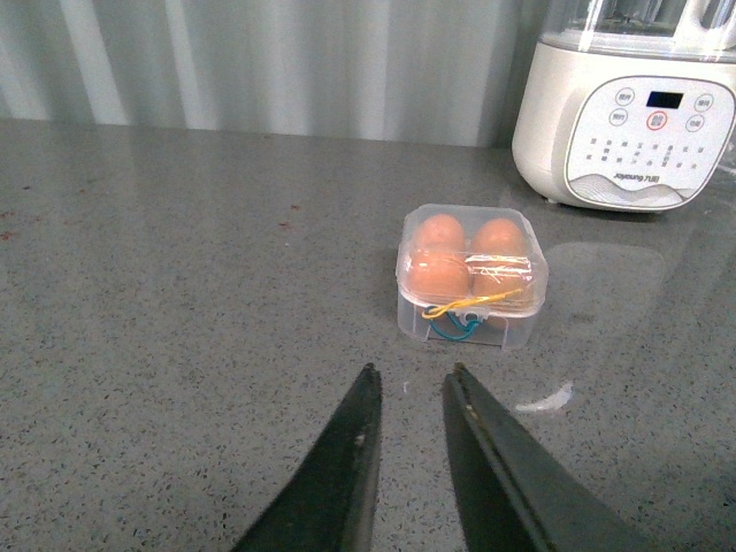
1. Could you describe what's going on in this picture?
A clear plastic container holding brownish-orange eggs sits on a dark speckled surface, with a yellow band and a teal band at its front. A white appliance with a control panel stands behind it to the right, and a pale, ridged backdrop runs along the back. Two dark gripper fingers reach in from the bottom edge.
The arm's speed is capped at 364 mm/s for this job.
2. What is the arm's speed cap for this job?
The arm's speed is capped at 364 mm/s.
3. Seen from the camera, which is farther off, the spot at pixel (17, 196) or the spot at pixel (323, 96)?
the spot at pixel (323, 96)
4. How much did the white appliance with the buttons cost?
I can't tell its price from a photo.
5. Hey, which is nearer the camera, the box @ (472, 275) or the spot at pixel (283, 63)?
the box @ (472, 275)
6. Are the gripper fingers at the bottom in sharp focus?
No, they look blurry, especially toward the bottom edge of the photo.
